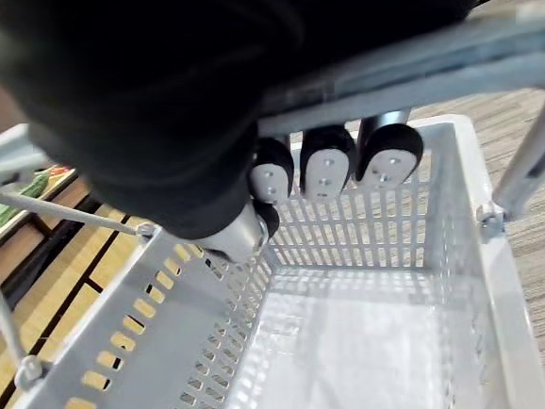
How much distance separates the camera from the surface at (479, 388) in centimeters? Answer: 12.7 cm
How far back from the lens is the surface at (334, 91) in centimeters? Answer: 6.0 cm
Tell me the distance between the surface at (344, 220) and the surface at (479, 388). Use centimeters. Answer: 21.1 cm
